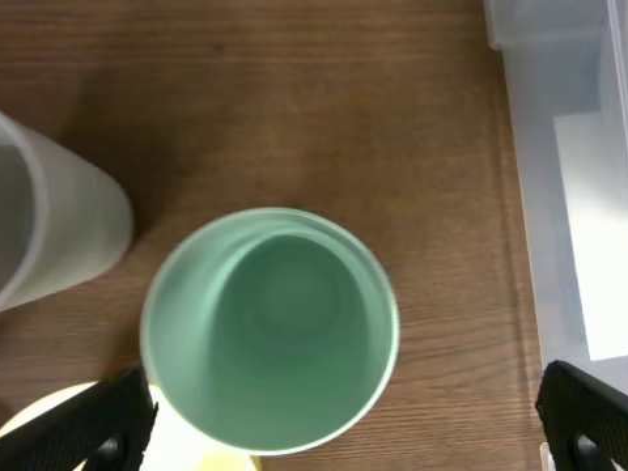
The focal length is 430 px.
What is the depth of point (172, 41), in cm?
21.9
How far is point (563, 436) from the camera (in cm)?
8.7
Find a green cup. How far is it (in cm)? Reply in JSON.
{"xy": [268, 332], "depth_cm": 21.2}
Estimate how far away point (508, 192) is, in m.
0.220
